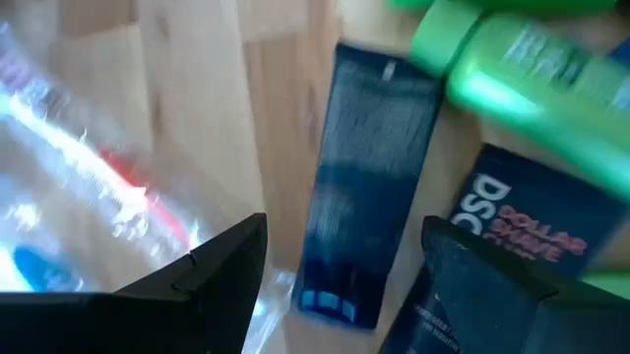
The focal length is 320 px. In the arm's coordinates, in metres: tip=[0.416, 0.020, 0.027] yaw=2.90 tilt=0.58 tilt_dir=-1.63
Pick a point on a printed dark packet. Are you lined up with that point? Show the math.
Printed dark packet: pixel (512, 236)
Where the gripper would land: (346, 235)
Offset right in the image ≈ 0.052 m
Offset up in the image ≈ -0.002 m
Image right, in the arm's axes = (cos(yaw), sin(yaw)) = (cos(2.90), sin(2.90)) = (-0.971, 0.239)
Image up, in the arm's axes = (-sin(yaw), cos(yaw)) = (-0.239, -0.971)
Move = offset right · image right + offset up · image up = 0.052 · (-0.971, 0.239) + (-0.002) · (-0.239, -0.971) = (-0.050, 0.014) m
Target = tip + move = (0.416, 0.020) + (-0.050, 0.014) = (0.366, 0.034) m
Length of the move = √((-0.050)² + 0.014²) = 0.052 m
Lined up (within 0.02 m)? 0.052 ≥ 0.02, so no
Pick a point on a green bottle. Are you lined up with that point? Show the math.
Green bottle: pixel (533, 68)
Where the gripper would land: (346, 235)
Offset right in the image ≈ 0.057 m
Offset up in the image ≈ 0.046 m
Image right, in the arm's axes = (cos(yaw), sin(yaw)) = (cos(2.90), sin(2.90)) = (-0.971, 0.239)
Image up, in the arm's axes = (-sin(yaw), cos(yaw)) = (-0.239, -0.971)
Move = offset right · image right + offset up · image up = 0.057 · (-0.971, 0.239) + 0.046 · (-0.239, -0.971) = (-0.066, -0.031) m
Target = tip + move = (0.416, 0.020) + (-0.066, -0.031) = (0.350, -0.011) m
Length of the move = √((-0.066)² + (-0.031)²) = 0.073 m
Lined up (within 0.02 m)? 0.073 ≥ 0.02, so no
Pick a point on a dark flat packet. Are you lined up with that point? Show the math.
Dark flat packet: pixel (364, 168)
Where the gripper would land: (346, 235)
Offset right in the image ≈ 0.006 m
Offset up in the image ≈ 0.020 m
Image right, in the arm's axes = (cos(yaw), sin(yaw)) = (cos(2.90), sin(2.90)) = (-0.971, 0.239)
Image up, in the arm's axes = (-sin(yaw), cos(yaw)) = (-0.239, -0.971)
Move = offset right · image right + offset up · image up = 0.006 · (-0.971, 0.239) + 0.020 · (-0.239, -0.971) = (-0.011, -0.018) m
Target = tip + move = (0.416, 0.020) + (-0.011, -0.018) = (0.405, 0.002) m
Length of the move = √((-0.011)² + (-0.018)²) = 0.021 m
Lined up (within 0.02 m)? 0.021 ≥ 0.02, so no
